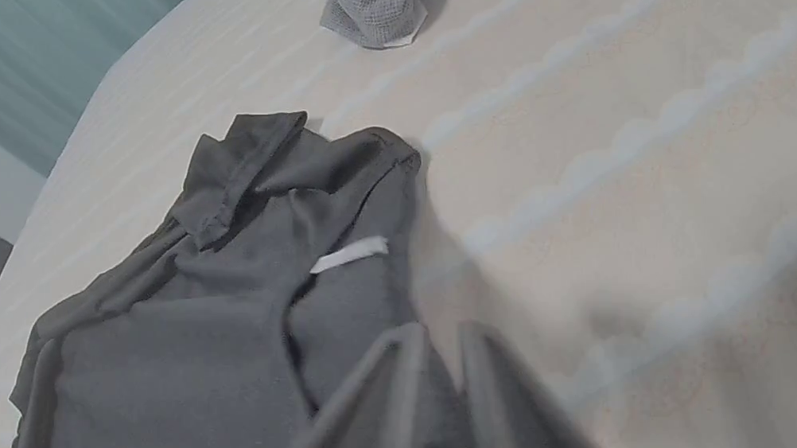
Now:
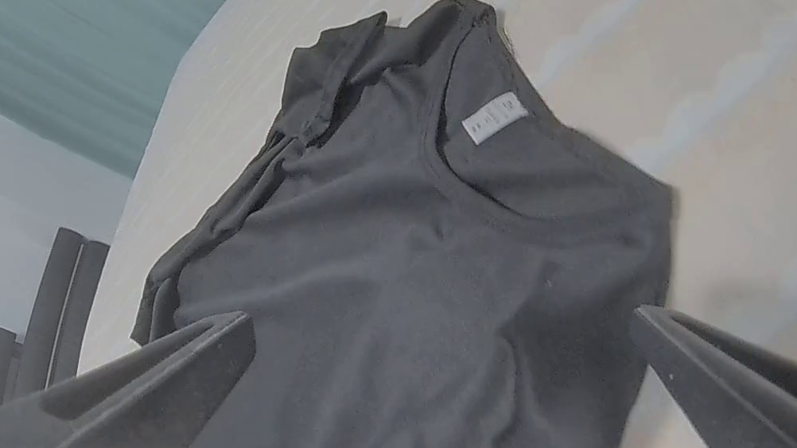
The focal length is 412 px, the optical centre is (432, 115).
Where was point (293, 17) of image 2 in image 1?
[222, 66]
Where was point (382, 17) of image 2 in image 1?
[301, 118]
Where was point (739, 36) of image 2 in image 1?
[682, 273]
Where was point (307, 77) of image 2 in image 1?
[210, 173]
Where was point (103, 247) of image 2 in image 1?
[3, 247]
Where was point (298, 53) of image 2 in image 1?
[205, 142]
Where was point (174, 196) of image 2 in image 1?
[72, 236]
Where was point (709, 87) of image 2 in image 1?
[637, 330]
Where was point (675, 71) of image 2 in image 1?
[603, 299]
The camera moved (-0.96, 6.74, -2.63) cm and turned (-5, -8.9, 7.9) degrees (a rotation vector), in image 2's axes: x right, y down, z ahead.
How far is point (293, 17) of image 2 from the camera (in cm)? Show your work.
Match in image 1: (222, 66)
Lens distortion: too large to triangulate
Depth by eye: about 58.2 cm
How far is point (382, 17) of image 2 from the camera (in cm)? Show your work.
Match in image 1: (301, 118)
Lens distortion: small
Corrected for the turn = (301, 118) rotated by (5, 8.9, -7.9) degrees = (368, 96)
Disparity in y = 96 - 17 = 79 px
Pixels from centre = 96 - 115 = -19 px
Depth = (focal length * move down - pixels from centre * move ahead) / disparity = (412 * 6.74 - (-19) * (-2.63)) / 79 = (2776.88 - 49.97) / 79 = 2726.91 / 79 = 34.5 cm
